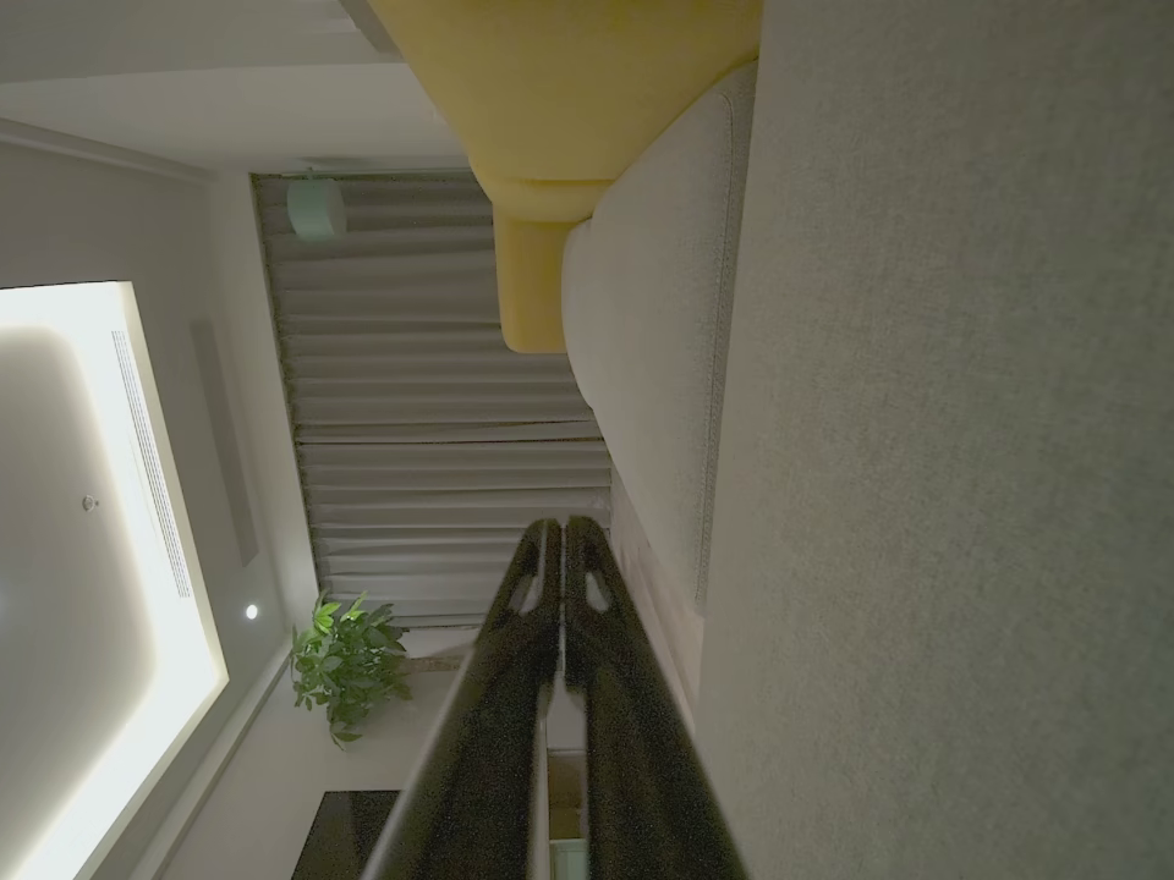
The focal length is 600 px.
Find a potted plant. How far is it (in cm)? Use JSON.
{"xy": [347, 666], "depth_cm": 343.3}
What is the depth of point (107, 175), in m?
2.574
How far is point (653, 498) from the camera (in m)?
0.729
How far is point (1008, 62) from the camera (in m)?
0.143
